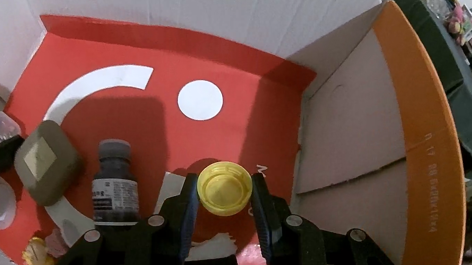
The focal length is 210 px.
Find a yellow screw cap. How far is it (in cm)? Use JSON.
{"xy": [225, 188], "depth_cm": 11.2}
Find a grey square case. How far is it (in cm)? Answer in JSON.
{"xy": [46, 162], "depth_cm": 9.7}
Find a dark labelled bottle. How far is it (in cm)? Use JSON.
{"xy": [116, 188], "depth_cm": 9.7}
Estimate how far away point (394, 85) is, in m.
0.07
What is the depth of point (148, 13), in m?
0.13
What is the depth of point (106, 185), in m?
0.10
